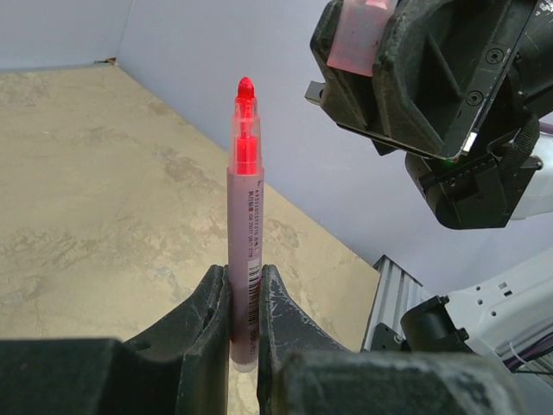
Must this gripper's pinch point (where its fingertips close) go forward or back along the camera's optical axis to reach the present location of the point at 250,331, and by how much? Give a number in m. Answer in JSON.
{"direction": "back", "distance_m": 0.026}

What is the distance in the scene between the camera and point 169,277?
1.519ft

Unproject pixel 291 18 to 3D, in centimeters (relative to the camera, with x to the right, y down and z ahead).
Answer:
(2.6, -33.3, 66.0)

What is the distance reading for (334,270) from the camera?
0.664 metres

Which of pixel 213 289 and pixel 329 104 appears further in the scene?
pixel 329 104

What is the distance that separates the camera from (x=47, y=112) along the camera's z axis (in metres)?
0.565

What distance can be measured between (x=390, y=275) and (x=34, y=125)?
2.191 feet

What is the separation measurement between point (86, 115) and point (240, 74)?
29.4cm

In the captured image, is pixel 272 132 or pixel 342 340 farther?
pixel 272 132

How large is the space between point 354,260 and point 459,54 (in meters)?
0.600

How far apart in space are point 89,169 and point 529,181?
0.518 metres

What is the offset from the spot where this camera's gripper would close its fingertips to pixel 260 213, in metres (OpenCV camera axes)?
(0.006, -0.024, -0.035)

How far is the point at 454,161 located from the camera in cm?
25.5

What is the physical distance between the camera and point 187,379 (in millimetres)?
56

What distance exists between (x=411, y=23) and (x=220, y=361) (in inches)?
3.97

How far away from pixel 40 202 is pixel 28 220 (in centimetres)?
3.4

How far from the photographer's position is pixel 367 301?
2.122 ft

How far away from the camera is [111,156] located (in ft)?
1.872

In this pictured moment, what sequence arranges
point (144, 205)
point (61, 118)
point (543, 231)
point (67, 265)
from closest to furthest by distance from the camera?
1. point (67, 265)
2. point (144, 205)
3. point (61, 118)
4. point (543, 231)

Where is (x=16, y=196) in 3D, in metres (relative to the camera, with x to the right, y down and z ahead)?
(-0.309, -0.013, 0.430)

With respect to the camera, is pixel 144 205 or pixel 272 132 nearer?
pixel 144 205

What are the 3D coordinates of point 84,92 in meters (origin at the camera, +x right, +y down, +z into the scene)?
(-0.345, -0.206, 0.655)

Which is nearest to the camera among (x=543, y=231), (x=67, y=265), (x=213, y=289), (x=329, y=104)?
(x=213, y=289)

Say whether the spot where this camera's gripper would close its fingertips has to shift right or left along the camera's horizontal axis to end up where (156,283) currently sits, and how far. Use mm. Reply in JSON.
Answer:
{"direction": "left", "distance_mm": 135}

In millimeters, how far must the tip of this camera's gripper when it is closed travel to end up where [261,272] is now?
26

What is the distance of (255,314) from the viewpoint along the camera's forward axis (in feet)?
0.399

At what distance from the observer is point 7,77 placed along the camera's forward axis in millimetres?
574
